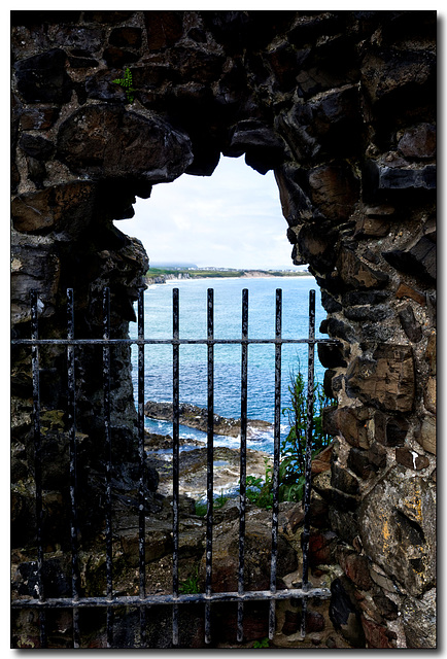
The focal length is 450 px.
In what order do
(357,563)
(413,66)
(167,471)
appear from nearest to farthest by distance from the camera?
(413,66)
(357,563)
(167,471)

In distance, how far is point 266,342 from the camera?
230 centimetres

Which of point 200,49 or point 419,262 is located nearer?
point 419,262

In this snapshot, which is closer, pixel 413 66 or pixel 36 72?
pixel 413 66

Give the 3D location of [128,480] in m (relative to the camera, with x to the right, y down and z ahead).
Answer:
(-0.81, 1.29, 3.82)

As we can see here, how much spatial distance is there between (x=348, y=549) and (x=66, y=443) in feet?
5.56

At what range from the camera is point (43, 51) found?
2.48 m

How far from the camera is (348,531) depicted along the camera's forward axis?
250 centimetres

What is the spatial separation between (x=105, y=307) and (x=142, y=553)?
132 centimetres

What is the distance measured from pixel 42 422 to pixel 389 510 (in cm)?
195

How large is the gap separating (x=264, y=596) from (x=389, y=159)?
2.33 metres

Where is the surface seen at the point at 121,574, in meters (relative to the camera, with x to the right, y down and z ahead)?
(-0.61, 1.46, 2.66)

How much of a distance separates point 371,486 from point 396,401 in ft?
1.74

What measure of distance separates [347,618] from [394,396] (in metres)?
1.27

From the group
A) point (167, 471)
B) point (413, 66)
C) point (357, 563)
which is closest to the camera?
point (413, 66)

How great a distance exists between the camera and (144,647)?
2424 mm

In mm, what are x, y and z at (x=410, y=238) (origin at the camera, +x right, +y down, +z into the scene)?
(904, -441, 2164)

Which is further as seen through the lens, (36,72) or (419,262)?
(36,72)

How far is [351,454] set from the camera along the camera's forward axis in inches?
97.7

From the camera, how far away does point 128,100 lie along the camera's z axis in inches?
99.2

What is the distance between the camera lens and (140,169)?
2.53 meters

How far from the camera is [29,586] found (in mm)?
2455

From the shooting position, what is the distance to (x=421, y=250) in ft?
6.73
